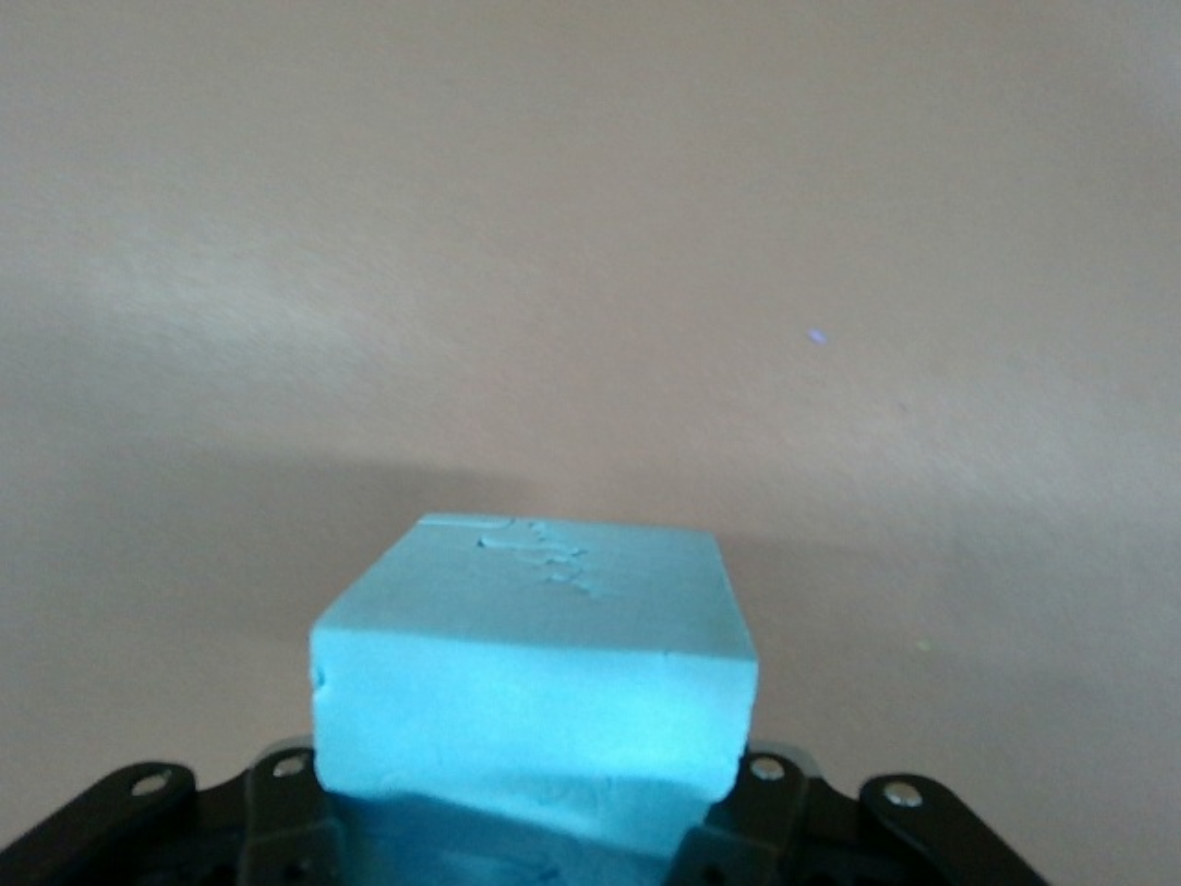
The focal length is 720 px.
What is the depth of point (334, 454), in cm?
25.1
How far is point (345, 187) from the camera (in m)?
0.246
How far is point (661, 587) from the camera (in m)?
0.121
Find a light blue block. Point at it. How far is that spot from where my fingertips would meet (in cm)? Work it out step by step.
Where the fingertips would meet: pixel (551, 721), depth ≈ 16.4 cm
Light blue block: pixel (550, 674), depth ≈ 9.6 cm
Ahead = object depth - fingertip depth = 9.6 - 16.4 = -6.8 cm
Right of the fingertips ≈ 0.4 cm
Down from the fingertips ≈ -3.2 cm
Straight-line distance = √(ahead² + right² + down²) = √((-6.8)² + 0.4² + (-3.2)²) = 7.5 cm
